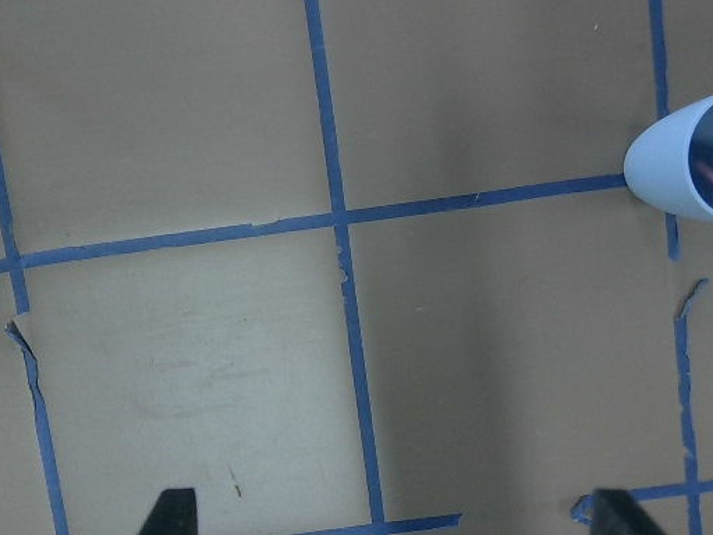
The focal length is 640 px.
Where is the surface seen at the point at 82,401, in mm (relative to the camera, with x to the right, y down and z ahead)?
(-205, 101, 478)

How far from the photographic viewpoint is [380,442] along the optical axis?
1.596 ft

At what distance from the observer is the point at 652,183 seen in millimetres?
418

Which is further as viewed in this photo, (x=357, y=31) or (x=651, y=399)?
(x=651, y=399)

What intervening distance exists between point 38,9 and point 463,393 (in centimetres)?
41.4

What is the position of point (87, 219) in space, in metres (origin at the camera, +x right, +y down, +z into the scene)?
(-0.196, -0.035, 0.466)

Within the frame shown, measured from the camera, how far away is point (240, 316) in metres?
0.47

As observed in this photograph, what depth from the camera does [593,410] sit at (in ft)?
1.60

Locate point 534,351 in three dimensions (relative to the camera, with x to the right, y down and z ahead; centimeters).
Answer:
(13.2, 6.3, 48.3)

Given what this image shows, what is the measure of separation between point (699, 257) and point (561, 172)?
121mm

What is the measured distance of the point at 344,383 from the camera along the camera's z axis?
482 mm

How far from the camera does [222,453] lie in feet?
1.59

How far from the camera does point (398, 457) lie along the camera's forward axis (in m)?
0.49

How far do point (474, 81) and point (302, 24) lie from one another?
5.05 inches

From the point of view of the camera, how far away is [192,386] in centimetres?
47.9

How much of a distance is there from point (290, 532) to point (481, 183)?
300mm

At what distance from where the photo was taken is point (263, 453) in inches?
19.10

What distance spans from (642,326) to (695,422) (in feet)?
0.28

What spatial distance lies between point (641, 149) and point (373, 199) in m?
0.18

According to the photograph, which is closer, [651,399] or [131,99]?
[131,99]
